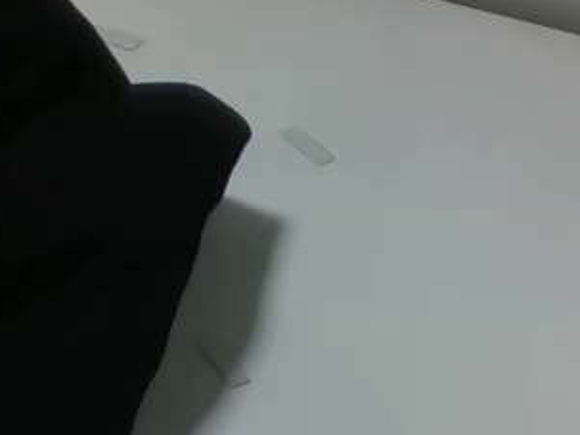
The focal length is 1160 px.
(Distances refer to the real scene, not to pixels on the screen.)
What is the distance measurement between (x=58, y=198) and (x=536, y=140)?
0.285 meters

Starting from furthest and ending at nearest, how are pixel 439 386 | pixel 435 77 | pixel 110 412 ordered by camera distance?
pixel 435 77
pixel 439 386
pixel 110 412

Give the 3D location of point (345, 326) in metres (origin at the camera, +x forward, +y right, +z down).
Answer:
(0.511, 0.024, 0.048)

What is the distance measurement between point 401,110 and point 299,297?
15.3 centimetres

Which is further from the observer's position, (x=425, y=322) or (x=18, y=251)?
(x=425, y=322)

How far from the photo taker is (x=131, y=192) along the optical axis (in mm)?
457

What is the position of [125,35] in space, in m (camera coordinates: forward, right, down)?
(0.650, -0.091, -0.101)

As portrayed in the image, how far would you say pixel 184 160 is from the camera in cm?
47.6

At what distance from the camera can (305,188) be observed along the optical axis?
57.6 centimetres

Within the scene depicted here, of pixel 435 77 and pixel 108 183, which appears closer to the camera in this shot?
pixel 108 183

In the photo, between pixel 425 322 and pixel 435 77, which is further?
pixel 435 77

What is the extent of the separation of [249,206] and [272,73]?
108 millimetres

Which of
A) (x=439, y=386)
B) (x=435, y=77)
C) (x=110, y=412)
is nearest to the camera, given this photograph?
(x=110, y=412)

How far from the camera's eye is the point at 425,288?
1.758 ft

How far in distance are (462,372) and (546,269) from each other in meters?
0.082

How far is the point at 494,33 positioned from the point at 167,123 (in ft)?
0.914

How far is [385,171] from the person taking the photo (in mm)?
593

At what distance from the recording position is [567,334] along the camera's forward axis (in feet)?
1.727

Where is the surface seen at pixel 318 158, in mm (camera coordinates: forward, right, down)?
(594, 14, -30)

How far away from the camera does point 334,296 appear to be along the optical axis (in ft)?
1.720

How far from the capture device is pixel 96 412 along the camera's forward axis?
1.341 feet

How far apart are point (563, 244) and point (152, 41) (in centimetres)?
24.6

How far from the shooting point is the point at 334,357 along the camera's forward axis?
0.498m
